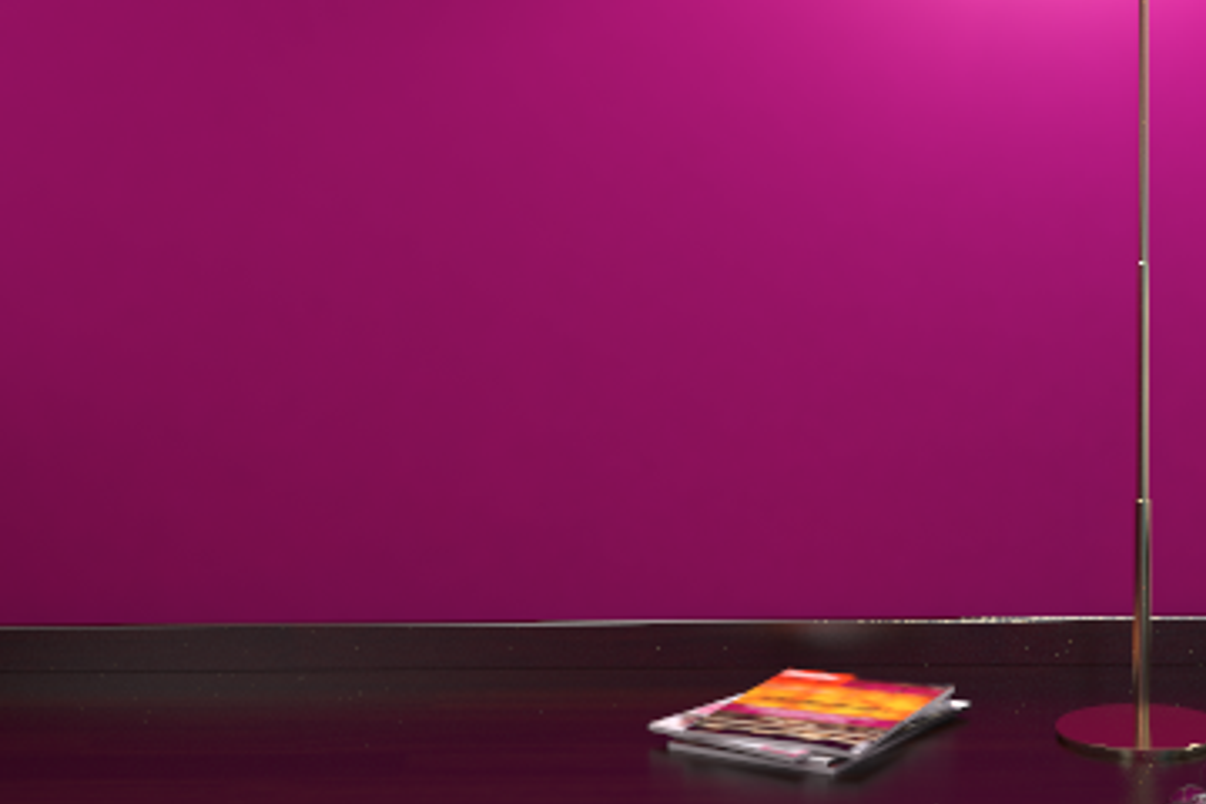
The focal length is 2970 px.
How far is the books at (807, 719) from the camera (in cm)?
352.7
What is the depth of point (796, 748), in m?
3.528
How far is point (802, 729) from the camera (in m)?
3.530
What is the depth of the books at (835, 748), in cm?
353.5
